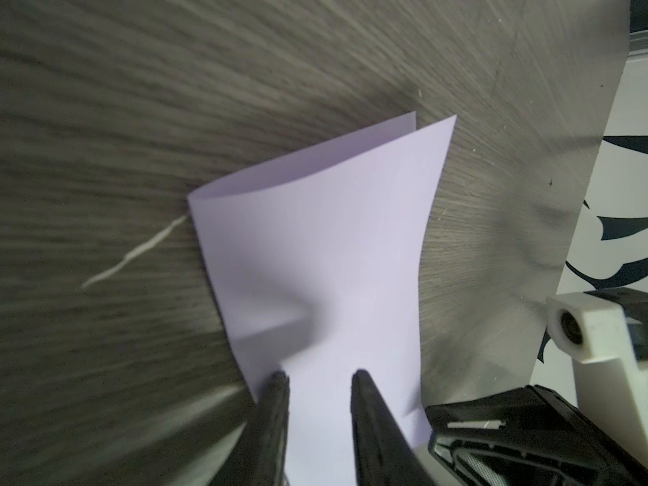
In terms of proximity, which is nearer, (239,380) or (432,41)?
(239,380)

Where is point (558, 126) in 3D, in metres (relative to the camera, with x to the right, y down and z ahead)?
(0.234, -0.109, 0.274)

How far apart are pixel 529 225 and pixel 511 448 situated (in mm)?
211

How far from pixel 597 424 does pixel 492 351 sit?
0.502ft

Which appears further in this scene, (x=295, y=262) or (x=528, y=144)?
(x=528, y=144)

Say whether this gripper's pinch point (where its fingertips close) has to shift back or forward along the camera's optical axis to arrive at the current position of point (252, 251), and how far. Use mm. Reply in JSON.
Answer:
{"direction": "back", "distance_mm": 18}

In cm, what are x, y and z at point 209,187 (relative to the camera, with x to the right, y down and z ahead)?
(-2.8, -1.3, 6.6)

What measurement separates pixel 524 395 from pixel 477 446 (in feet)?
0.148

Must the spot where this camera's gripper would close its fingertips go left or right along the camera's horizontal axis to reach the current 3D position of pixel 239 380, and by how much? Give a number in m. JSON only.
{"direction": "left", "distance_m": 0.024}

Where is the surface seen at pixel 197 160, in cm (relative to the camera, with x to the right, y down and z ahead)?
(-3.0, -1.9, 6.3)

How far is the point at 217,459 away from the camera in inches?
3.54

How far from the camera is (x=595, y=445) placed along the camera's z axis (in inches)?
5.60

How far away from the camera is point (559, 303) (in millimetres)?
166

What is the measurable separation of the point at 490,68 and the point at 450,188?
2.60 inches

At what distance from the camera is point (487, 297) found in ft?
0.802

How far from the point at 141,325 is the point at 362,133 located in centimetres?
8.4

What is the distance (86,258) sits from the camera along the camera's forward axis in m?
0.054

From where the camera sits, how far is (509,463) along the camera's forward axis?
0.519 feet

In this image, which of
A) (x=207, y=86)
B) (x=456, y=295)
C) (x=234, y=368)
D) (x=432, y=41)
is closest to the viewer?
(x=207, y=86)

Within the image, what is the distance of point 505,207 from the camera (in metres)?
0.221

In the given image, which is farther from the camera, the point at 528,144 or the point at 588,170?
the point at 588,170

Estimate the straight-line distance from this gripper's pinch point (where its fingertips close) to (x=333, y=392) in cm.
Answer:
3.1

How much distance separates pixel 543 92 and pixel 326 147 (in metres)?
0.235

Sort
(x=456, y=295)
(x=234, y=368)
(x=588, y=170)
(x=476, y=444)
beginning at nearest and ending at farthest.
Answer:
(x=234, y=368) → (x=476, y=444) → (x=456, y=295) → (x=588, y=170)

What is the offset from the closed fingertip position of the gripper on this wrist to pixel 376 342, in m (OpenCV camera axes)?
(0.029, -0.003, 0.039)

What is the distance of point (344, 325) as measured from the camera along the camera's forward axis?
0.115 meters

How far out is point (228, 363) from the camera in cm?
8.4
